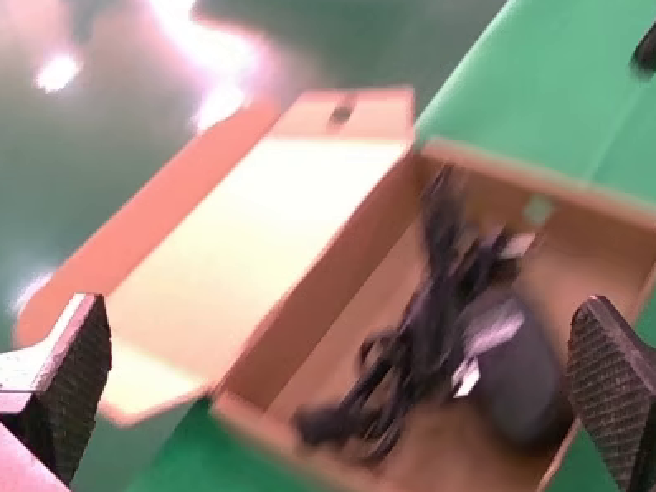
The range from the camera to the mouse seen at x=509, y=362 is 41.3 centimetres.
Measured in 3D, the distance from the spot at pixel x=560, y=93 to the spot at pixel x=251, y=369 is 36.8 centimetres.
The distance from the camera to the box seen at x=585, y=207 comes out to 47.6 centimetres.
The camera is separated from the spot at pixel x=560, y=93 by 62.5 centimetres.
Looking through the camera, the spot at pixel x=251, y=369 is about 44.4 centimetres away.
